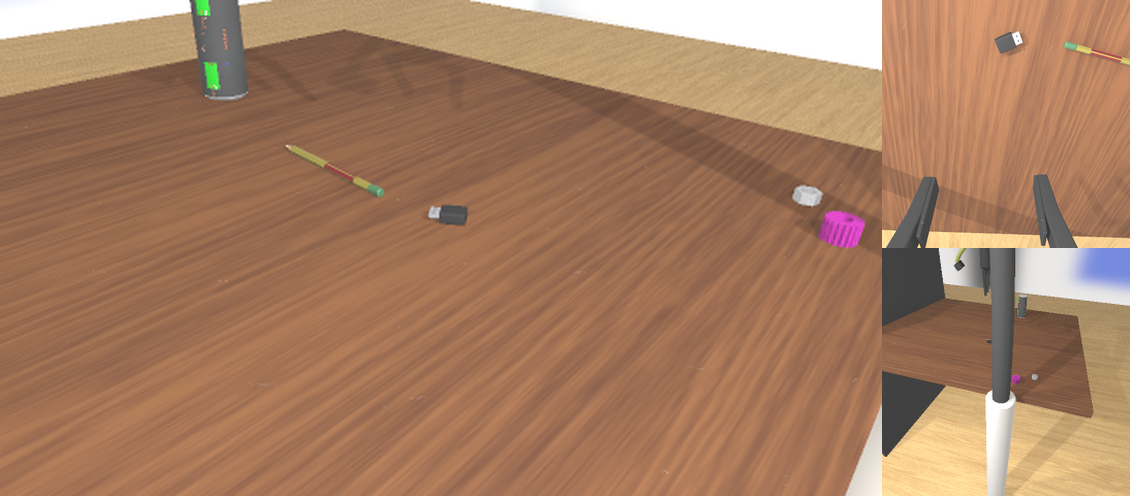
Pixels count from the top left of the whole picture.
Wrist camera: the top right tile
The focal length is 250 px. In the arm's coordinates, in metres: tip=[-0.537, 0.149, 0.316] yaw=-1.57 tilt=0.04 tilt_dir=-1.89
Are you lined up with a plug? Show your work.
Plug: at (1008, 41)
Where the gripper would land: (986, 37)
Error right in the image: about 0.026 m
Error up in the image: about -0.003 m
Image right, in the arm's axes = (cos(yaw), sin(yaw)) = (cos(-1.57), sin(-1.57)) = (0.001, -1.000)
Image up, in the arm's axes = (-sin(yaw), cos(yaw)) = (1.000, 0.001)
Move = error right * image right + error up * image up = 0.026 * (0.001, -1.000) + (-0.003) * (1.000, 0.001) = (-0.003, -0.026) m
Goal = tip + move = (-0.537, 0.149) + (-0.003, -0.026) = (-0.540, 0.123) m
Distance to move = sqrt((-0.003)^2 + (-0.026)^2) = 0.026 m
Lined up (within 0.02 m)? 0.026 >= 0.02, so no
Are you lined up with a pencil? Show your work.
Pencil: at (1111, 57)
Where the gripper would land: (986, 37)
Error right in the image: about 0.159 m
Error up in the image: about -0.027 m
Image right, in the arm's axes = (cos(yaw), sin(yaw)) = (cos(-1.57), sin(-1.57)) = (0.001, -1.000)
Image up, in the arm's axes = (-sin(yaw), cos(yaw)) = (1.000, 0.001)
Move = error right * image right + error up * image up = 0.159 * (0.001, -1.000) + (-0.027) * (1.000, 0.001) = (-0.027, -0.159) m
Goal = tip + move = (-0.537, 0.149) + (-0.027, -0.159) = (-0.564, -0.010) m
Distance to move = sqrt((-0.027)^2 + (-0.159)^2) = 0.161 m
Lined up (within 0.02 m)? 0.161 >= 0.02, so no
